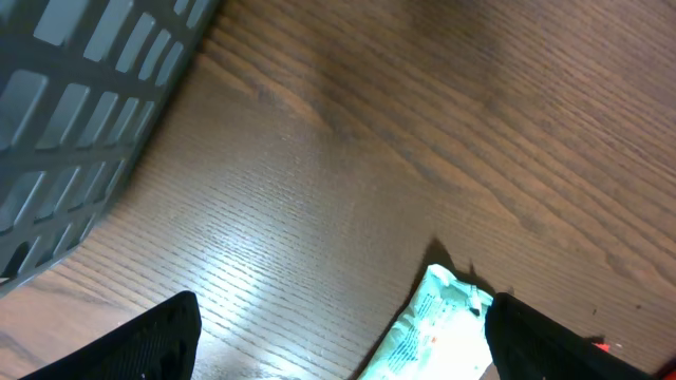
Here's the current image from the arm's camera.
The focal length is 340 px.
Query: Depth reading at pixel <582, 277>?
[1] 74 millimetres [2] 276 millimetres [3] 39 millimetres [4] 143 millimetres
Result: [2] 276 millimetres
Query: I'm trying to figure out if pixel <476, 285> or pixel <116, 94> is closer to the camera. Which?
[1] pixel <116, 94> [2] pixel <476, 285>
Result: [1] pixel <116, 94>
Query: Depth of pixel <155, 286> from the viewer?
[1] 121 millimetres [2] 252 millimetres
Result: [2] 252 millimetres
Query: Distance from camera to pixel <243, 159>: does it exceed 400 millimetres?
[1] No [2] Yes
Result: [1] No
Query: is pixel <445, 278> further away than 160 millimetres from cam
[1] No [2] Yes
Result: [2] Yes
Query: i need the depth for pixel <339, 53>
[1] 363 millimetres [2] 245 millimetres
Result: [2] 245 millimetres
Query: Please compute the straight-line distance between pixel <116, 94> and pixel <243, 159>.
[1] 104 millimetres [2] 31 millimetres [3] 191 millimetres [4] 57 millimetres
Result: [1] 104 millimetres
